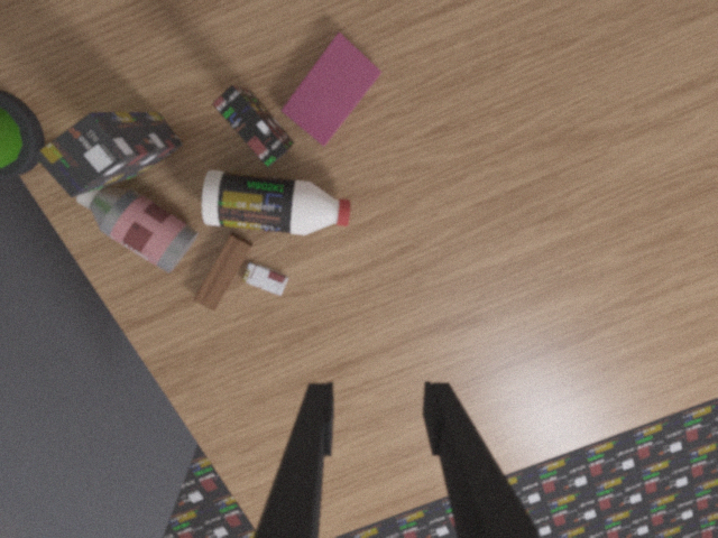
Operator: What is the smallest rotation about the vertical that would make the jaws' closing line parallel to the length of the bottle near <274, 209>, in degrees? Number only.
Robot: 7
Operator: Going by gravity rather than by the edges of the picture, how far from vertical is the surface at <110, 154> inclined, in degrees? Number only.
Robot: 90
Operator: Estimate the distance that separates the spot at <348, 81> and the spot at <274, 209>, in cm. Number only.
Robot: 15.5
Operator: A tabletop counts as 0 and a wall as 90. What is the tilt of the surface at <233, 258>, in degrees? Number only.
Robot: 0
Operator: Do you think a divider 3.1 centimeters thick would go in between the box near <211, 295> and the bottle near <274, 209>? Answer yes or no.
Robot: no
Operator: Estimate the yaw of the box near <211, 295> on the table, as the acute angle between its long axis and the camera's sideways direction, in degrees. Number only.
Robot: 58
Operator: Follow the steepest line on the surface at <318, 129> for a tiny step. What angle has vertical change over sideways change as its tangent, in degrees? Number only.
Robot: 0
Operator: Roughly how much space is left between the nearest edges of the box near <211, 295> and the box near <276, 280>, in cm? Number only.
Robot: 0.7
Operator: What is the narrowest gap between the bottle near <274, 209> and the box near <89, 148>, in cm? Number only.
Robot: 4.0
